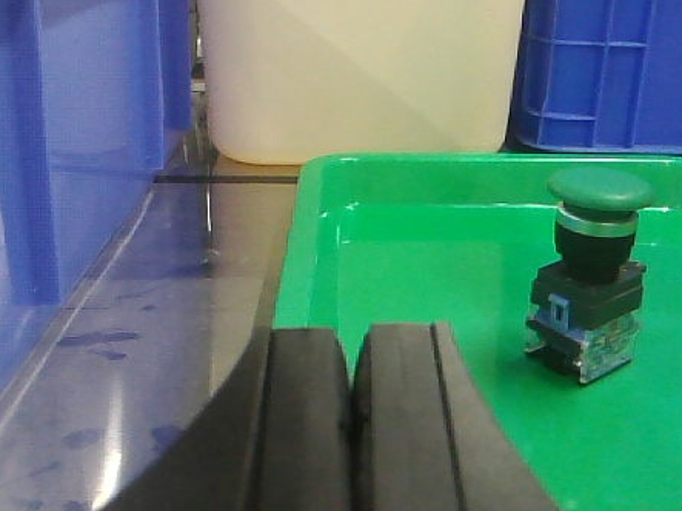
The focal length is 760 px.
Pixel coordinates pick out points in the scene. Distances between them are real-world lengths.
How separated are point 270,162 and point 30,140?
0.26 metres

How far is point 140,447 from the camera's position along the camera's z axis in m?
0.26

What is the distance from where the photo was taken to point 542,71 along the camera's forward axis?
55.1 cm

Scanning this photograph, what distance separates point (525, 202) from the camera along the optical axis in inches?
18.52

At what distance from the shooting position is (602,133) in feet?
1.83

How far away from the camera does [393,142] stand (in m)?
0.53

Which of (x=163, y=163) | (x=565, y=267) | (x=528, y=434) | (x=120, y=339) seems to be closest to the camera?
(x=528, y=434)

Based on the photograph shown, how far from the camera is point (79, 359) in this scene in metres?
0.31

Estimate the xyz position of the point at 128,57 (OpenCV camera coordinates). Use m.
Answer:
(-0.120, -0.112, 0.422)

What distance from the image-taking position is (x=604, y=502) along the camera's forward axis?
241mm

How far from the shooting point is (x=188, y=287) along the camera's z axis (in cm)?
37.1

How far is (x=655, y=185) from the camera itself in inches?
18.40

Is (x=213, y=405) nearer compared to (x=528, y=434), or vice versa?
(x=213, y=405)

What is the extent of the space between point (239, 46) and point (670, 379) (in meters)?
0.34

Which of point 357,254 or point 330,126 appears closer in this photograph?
point 357,254

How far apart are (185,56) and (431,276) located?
0.27 m

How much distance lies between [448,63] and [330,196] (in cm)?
14.0

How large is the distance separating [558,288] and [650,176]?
0.723 ft

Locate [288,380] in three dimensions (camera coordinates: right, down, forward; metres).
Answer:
(-0.007, 0.016, 0.100)

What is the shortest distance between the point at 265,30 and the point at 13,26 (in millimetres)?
247

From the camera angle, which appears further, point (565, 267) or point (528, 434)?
point (565, 267)

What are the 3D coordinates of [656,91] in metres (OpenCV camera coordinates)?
(0.231, -0.120, 0.545)

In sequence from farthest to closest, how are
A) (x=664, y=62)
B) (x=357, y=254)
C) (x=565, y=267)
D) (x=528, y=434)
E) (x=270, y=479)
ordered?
(x=664, y=62) > (x=357, y=254) > (x=565, y=267) > (x=528, y=434) > (x=270, y=479)
